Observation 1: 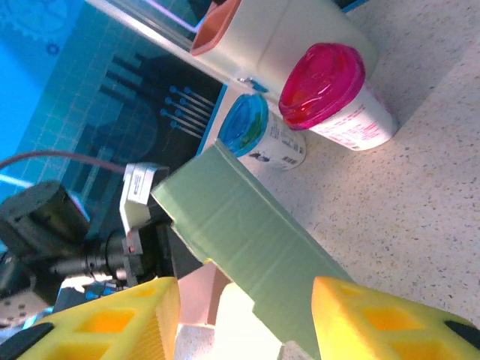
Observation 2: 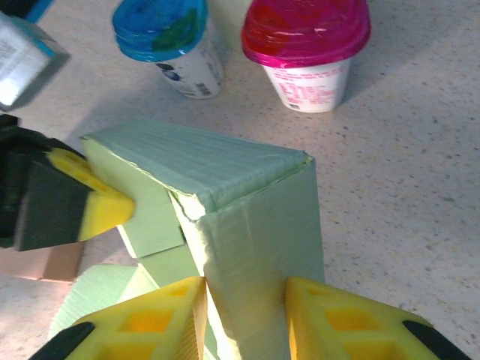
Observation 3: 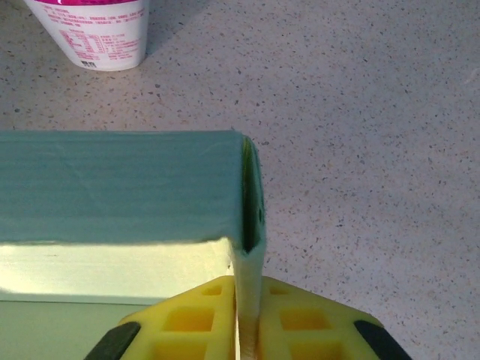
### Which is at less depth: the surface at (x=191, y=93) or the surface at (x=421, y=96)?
Of the surface at (x=191, y=93) and the surface at (x=421, y=96), the shallower in depth is the surface at (x=191, y=93).

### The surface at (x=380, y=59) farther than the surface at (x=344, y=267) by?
Taking the surface at (x=344, y=267) as the reference, the surface at (x=380, y=59) is farther away by 6.0 centimetres.

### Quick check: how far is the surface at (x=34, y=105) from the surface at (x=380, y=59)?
The real-world distance between the surface at (x=34, y=105) and the surface at (x=380, y=59) is approximately 34.3 centimetres.

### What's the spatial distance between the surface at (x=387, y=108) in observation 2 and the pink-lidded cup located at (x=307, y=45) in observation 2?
The surface at (x=387, y=108) in observation 2 and the pink-lidded cup located at (x=307, y=45) in observation 2 are 12.3 centimetres apart.

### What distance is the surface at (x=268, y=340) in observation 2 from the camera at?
Looking through the camera, the surface at (x=268, y=340) in observation 2 is about 9.9 centimetres away.

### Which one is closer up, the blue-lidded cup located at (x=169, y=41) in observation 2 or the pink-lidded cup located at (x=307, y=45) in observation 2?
Checking the blue-lidded cup located at (x=169, y=41) in observation 2 against the pink-lidded cup located at (x=307, y=45) in observation 2, the one with less depth is the pink-lidded cup.

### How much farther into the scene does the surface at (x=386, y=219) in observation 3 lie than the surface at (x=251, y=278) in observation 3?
The extra depth of the surface at (x=386, y=219) in observation 3 over the surface at (x=251, y=278) in observation 3 is 22.3 centimetres.

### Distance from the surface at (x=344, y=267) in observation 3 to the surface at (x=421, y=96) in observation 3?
In the real scene, the surface at (x=421, y=96) in observation 3 and the surface at (x=344, y=267) in observation 3 are separated by 21.6 centimetres, point to point.

